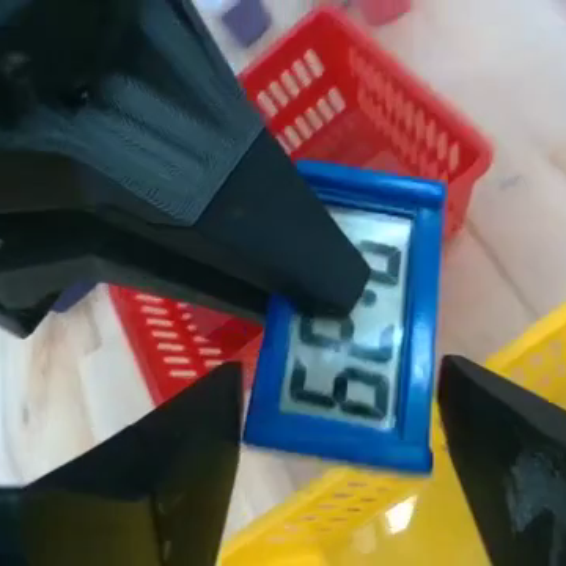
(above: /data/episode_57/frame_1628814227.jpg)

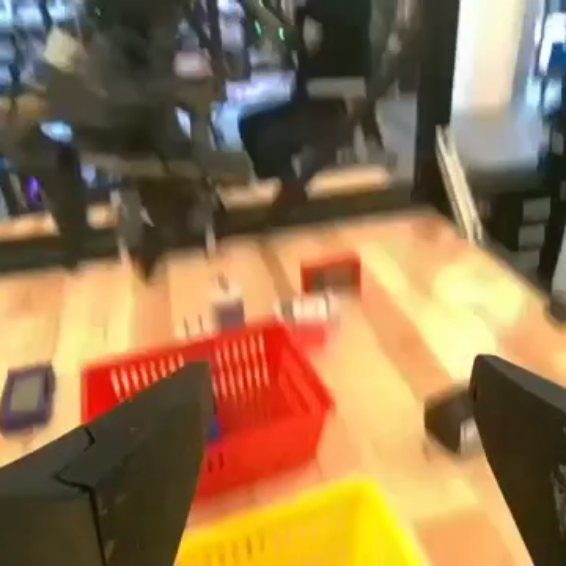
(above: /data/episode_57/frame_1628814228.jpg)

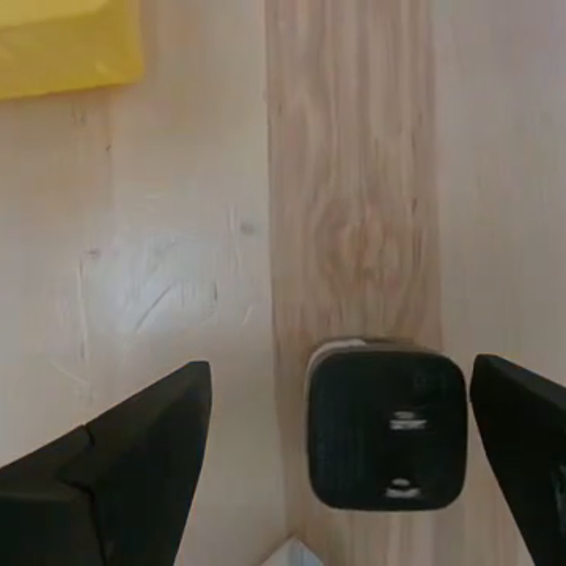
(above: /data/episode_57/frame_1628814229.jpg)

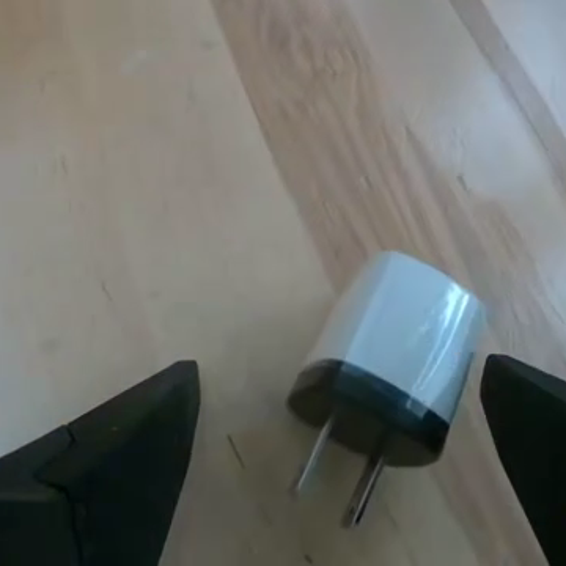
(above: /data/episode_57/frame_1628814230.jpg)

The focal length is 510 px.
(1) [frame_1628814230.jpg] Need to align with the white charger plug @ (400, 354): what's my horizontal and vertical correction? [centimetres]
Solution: Right: 0.9 centimeters; up: 1.1 centimeters
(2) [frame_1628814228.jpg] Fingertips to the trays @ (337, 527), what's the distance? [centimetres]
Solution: 19.7 centimeters
